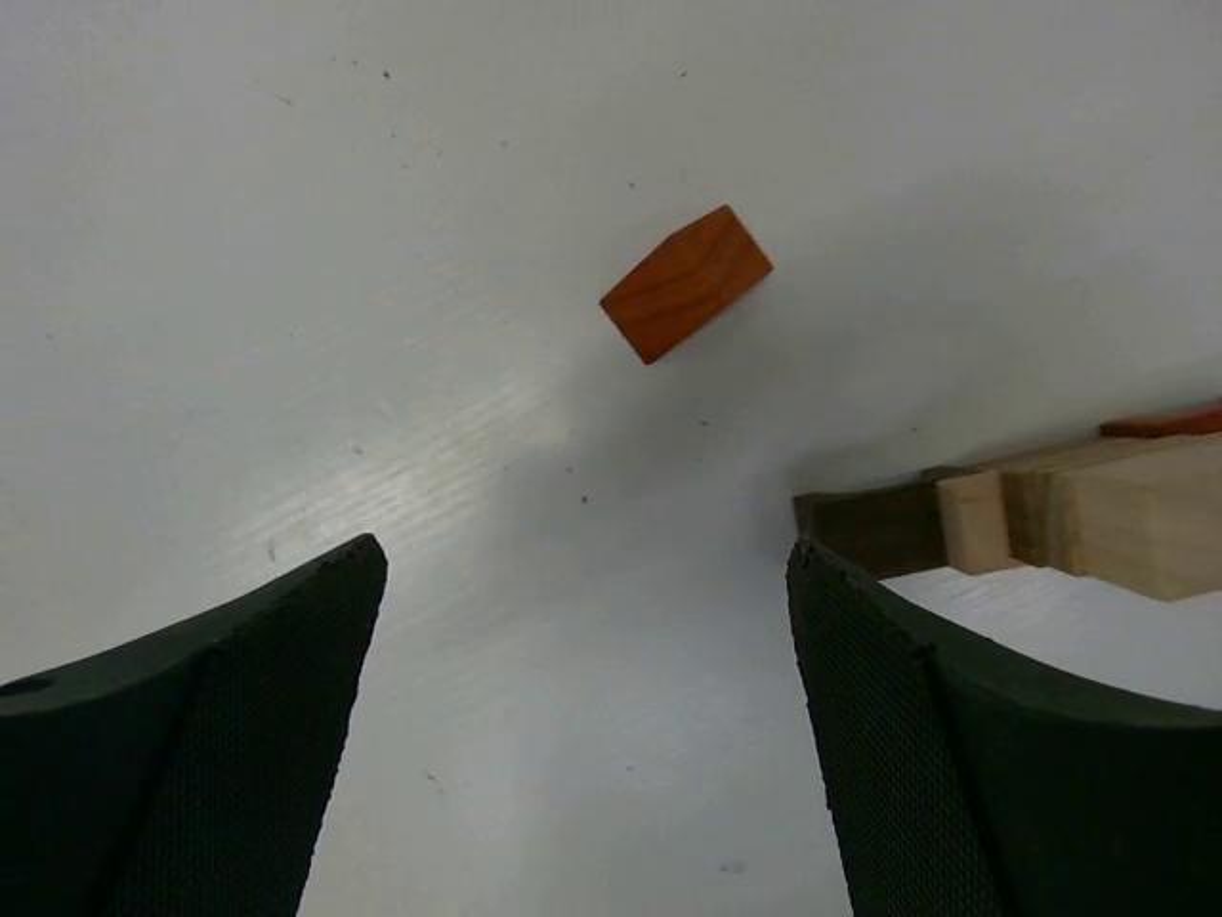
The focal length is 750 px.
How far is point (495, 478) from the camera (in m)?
0.275
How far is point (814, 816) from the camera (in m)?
0.288
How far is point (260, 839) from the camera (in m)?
0.101
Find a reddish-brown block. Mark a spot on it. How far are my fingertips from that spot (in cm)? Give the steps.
Where the fingertips would meet: pixel (580, 549), depth ≈ 14.9 cm
Reddish-brown block: pixel (707, 262), depth ≈ 24.7 cm
Forward = object depth - fingertip depth = 24.7 - 14.9 = 9.8 cm
Right of the fingertips ≈ 3.8 cm
Down from the fingertips ≈ -8.3 cm
Distance = sqrt(forward^2 + right^2 + down^2) = sqrt(9.8^2 + 3.8^2 + (-8.3)^2) = 13.4 cm
